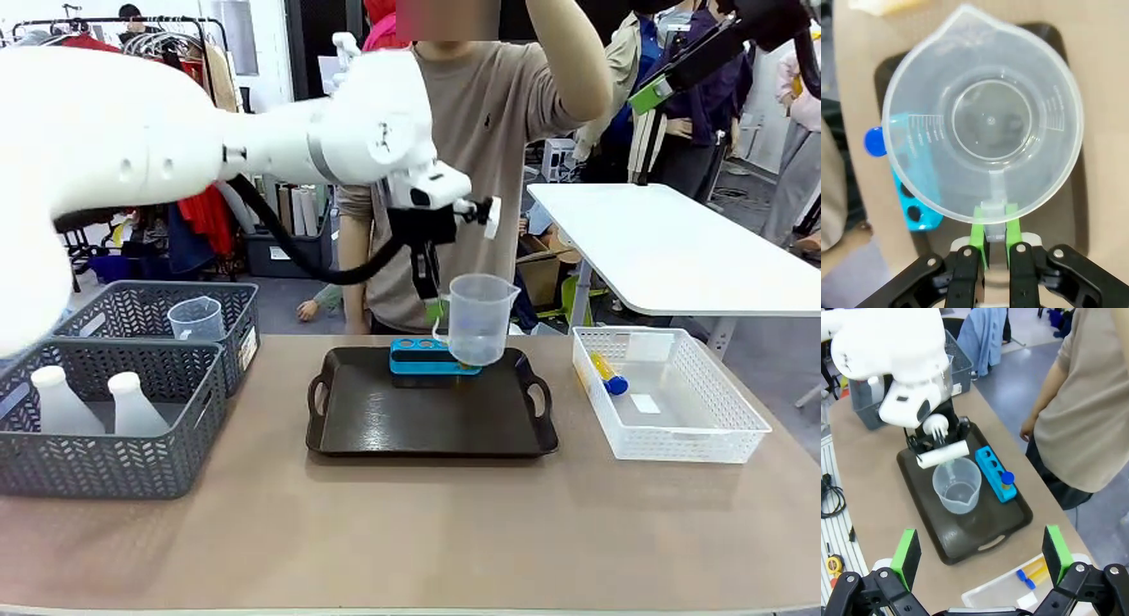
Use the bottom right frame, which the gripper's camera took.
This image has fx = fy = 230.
1. What's the camera depth reading for the rack located at (994, 471)?
66.0 centimeters
2. What's the camera depth reading for the surface at (921, 559)?
60.3 centimeters
3. What's the camera depth reading for the surface at (1011, 404)?
203.8 centimeters
